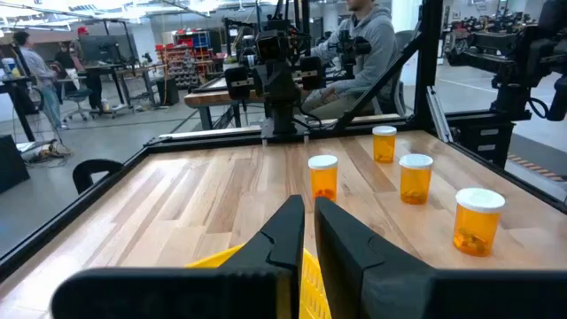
Would at least one of these be false in the camera view: 'the white cap at <479, 199> is right of the gripper', 'the gripper is left of the white cap at <479, 199>'?
no
Starting at the middle of the photo, does the path to the white cap at <479, 199> head away from or towards the left border?
away from
